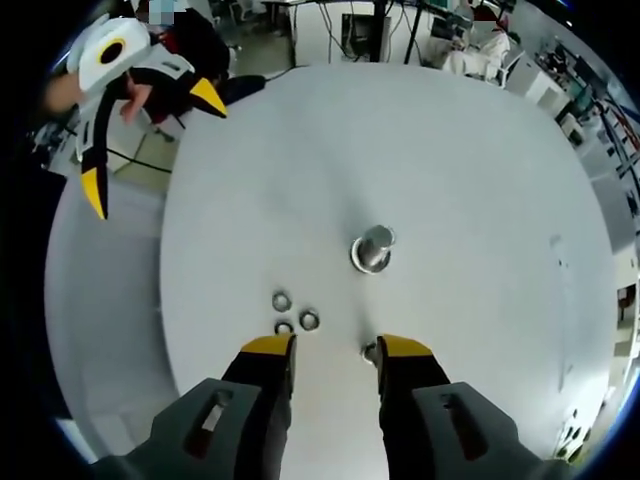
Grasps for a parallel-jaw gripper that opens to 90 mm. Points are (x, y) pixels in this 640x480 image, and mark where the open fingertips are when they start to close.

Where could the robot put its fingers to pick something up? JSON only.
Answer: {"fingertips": [[355, 281], [390, 220]]}

